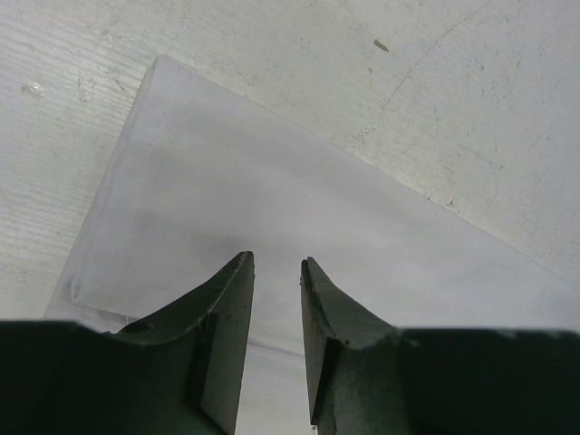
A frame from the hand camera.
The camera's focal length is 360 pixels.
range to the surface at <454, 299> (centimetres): 29.8
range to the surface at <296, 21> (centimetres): 20.1
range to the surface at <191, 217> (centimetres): 20.0
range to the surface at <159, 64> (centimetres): 17.9
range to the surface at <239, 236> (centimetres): 21.3
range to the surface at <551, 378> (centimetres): 3.0
